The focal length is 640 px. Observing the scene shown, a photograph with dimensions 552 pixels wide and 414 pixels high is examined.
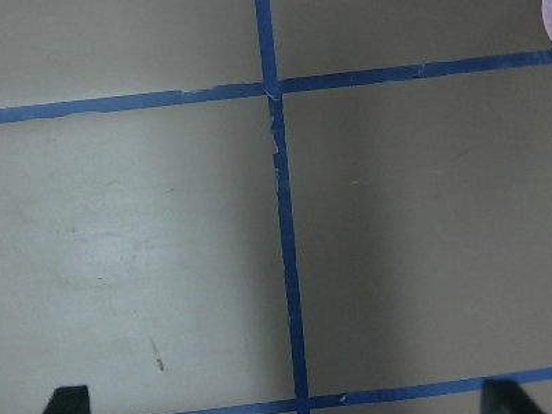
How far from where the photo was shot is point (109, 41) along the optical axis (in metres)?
0.423

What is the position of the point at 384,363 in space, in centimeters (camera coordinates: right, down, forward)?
(8.1, 11.7, 49.4)

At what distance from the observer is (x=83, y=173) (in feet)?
1.445

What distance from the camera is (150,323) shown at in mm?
469

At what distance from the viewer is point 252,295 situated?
472 millimetres

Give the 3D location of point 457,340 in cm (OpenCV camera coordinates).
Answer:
(13.5, 9.9, 49.6)

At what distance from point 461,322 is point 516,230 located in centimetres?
7.9

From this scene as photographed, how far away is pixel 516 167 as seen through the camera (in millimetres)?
472

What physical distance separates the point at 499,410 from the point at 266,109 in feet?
1.076

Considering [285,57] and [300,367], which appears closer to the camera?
[285,57]

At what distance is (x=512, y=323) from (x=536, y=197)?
9.7cm

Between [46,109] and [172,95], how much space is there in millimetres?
88

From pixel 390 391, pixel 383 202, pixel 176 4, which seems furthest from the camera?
pixel 390 391

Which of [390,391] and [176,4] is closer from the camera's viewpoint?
[176,4]

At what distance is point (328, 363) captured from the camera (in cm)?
49.0

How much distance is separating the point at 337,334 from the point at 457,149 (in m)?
0.161

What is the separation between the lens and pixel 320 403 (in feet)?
1.626

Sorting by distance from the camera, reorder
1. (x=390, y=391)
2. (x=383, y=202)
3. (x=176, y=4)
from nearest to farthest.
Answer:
(x=176, y=4) < (x=383, y=202) < (x=390, y=391)

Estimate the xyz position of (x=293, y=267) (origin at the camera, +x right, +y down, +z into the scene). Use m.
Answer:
(0.013, 0.044, 0.471)

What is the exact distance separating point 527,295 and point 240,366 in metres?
0.221

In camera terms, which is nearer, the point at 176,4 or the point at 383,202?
the point at 176,4

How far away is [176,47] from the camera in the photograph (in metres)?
0.429

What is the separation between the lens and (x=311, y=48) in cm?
43.9
